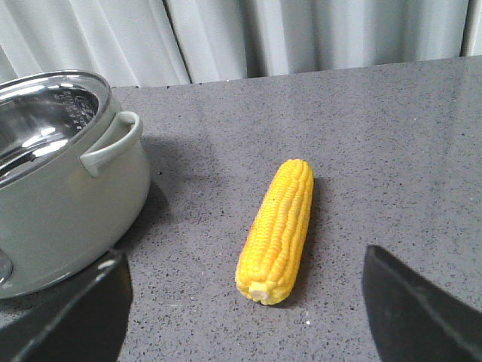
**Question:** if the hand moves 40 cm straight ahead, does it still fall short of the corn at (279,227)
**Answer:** no

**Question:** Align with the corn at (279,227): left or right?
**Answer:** That's right.

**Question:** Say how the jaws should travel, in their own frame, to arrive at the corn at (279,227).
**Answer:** Shift 3.1 cm to the right, 8.1 cm down and 17.6 cm forward.

